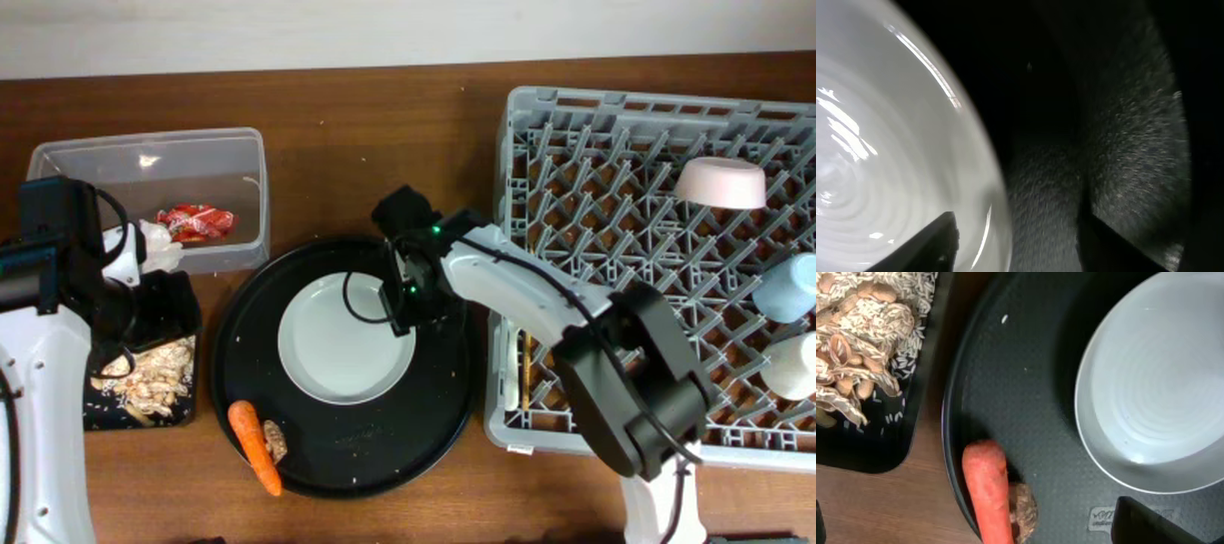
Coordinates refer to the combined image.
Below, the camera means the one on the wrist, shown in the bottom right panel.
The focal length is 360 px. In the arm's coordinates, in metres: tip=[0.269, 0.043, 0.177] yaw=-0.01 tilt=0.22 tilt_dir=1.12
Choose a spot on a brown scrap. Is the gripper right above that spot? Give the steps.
Brown scrap: at (1025, 513)
Where the gripper would land: (948, 376)
Error right in the image: about 0.059 m
Error up in the image: about -0.108 m
Image right, in the arm's axes = (cos(yaw), sin(yaw)) = (cos(-0.01), sin(-0.01)) = (1.000, -0.010)
Image up, in the arm's axes = (-sin(yaw), cos(yaw)) = (0.010, 1.000)
Move = error right * image right + error up * image up = 0.059 * (1.000, -0.010) + (-0.108) * (0.010, 1.000) = (0.058, -0.109) m
New position = tip + move = (0.269, 0.043) + (0.058, -0.109) = (0.327, -0.066) m
Distance to move = sqrt(0.058^2 + (-0.109)^2) = 0.123 m
Lined up (within 0.02 m)? 0.123 >= 0.02, so no
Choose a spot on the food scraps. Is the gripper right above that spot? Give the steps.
Food scraps: at (826, 311)
Where the gripper would land: (948, 376)
Error right in the image: about -0.079 m
Error up in the image: about 0.045 m
Image right, in the arm's axes = (cos(yaw), sin(yaw)) = (cos(-0.01), sin(-0.01)) = (1.000, -0.010)
Image up, in the arm's axes = (-sin(yaw), cos(yaw)) = (0.010, 1.000)
Move = error right * image right + error up * image up = -0.079 * (1.000, -0.010) + 0.045 * (0.010, 1.000) = (-0.079, 0.046) m
New position = tip + move = (0.269, 0.043) + (-0.079, 0.046) = (0.190, 0.089) m
Distance to move = sqrt((-0.079)^2 + 0.046^2) = 0.091 m
Lined up (within 0.02 m)? 0.091 >= 0.02, so no
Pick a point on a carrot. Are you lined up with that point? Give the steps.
Carrot: at (991, 512)
Where the gripper would land: (948, 376)
Error right in the image: about 0.030 m
Error up in the image: about -0.100 m
Image right, in the arm's axes = (cos(yaw), sin(yaw)) = (cos(-0.01), sin(-0.01)) = (1.000, -0.010)
Image up, in the arm's axes = (-sin(yaw), cos(yaw)) = (0.010, 1.000)
Move = error right * image right + error up * image up = 0.030 * (1.000, -0.010) + (-0.100) * (0.010, 1.000) = (0.029, -0.100) m
New position = tip + move = (0.269, 0.043) + (0.029, -0.100) = (0.298, -0.057) m
Distance to move = sqrt(0.029^2 + (-0.100)^2) = 0.104 m
Lined up (within 0.02 m)? 0.104 >= 0.02, so no
